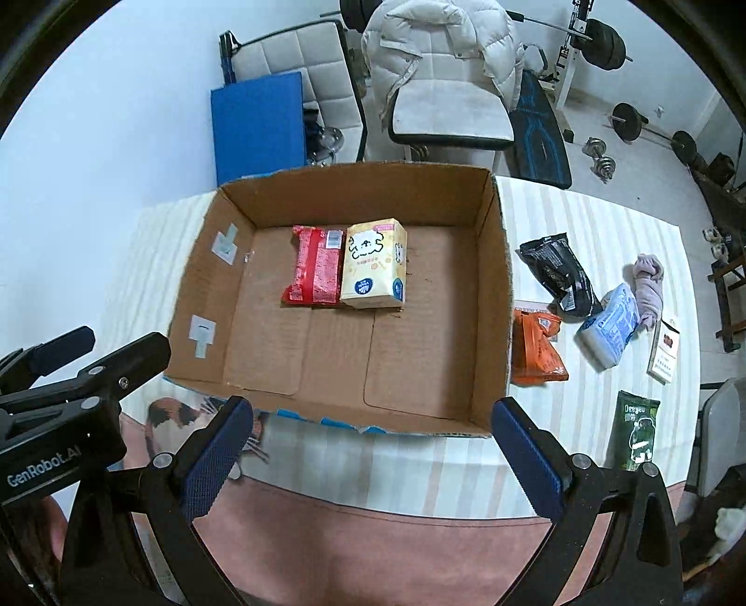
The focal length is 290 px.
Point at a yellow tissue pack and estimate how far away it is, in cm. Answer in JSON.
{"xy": [374, 264], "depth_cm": 29.5}
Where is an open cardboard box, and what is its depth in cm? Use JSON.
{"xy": [494, 299], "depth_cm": 24.4}
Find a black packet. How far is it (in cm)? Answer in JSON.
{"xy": [560, 275], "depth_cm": 29.2}
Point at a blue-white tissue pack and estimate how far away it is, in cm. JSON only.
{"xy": [609, 327], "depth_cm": 25.3}
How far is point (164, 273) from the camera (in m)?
0.424
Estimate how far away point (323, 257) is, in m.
0.329
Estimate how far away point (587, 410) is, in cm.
26.5
